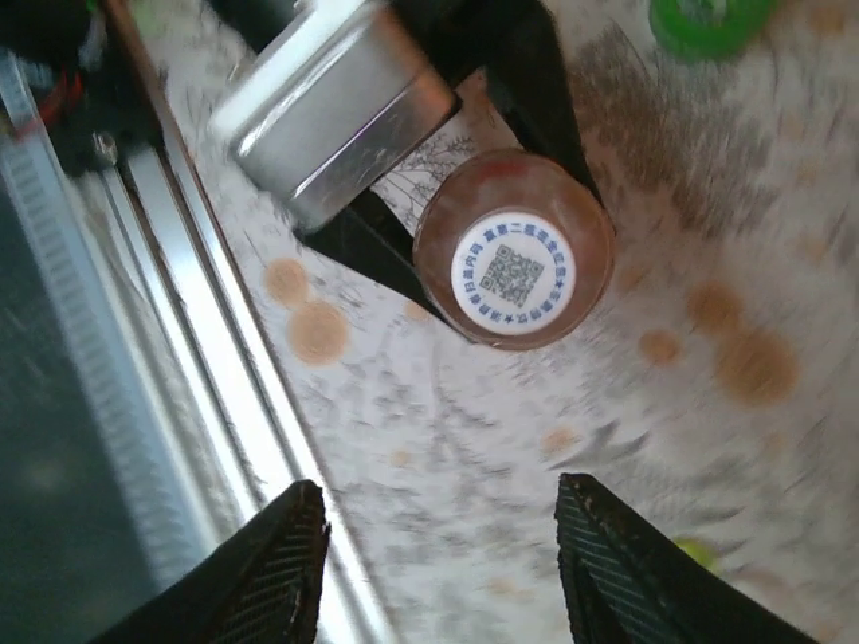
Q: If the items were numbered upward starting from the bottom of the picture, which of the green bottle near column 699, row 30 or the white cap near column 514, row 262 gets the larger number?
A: The green bottle
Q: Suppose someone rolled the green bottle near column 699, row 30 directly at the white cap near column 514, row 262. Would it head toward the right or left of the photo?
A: Left
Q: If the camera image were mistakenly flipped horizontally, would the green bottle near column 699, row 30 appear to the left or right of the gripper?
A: Left
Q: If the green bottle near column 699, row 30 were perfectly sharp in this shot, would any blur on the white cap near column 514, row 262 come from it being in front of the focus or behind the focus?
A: In front of the focus
